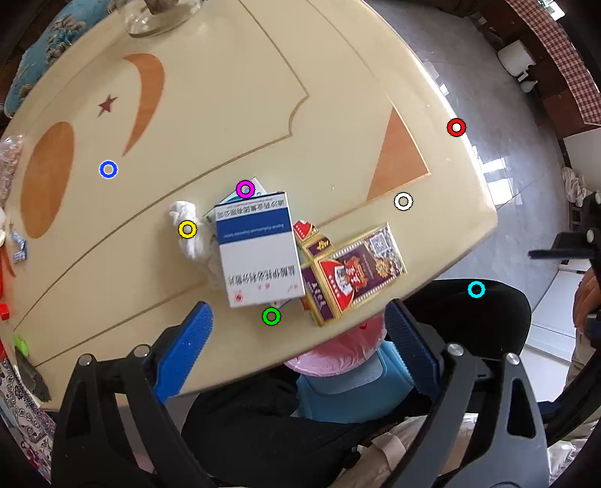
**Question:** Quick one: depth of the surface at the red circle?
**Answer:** 9.9 inches

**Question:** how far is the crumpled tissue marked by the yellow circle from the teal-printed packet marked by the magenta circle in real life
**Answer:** 2.6 inches

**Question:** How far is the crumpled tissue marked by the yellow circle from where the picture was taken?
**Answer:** 7.6 inches

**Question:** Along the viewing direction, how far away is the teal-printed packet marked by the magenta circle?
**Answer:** 8.0 inches

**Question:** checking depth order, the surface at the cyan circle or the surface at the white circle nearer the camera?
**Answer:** the surface at the white circle

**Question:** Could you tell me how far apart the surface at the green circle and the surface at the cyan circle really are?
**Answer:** 18.3 inches

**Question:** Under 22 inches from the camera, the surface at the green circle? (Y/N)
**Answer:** Y

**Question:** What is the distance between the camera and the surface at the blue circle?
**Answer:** 8.0 inches

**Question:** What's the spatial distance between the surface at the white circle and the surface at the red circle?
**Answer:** 6.5 inches

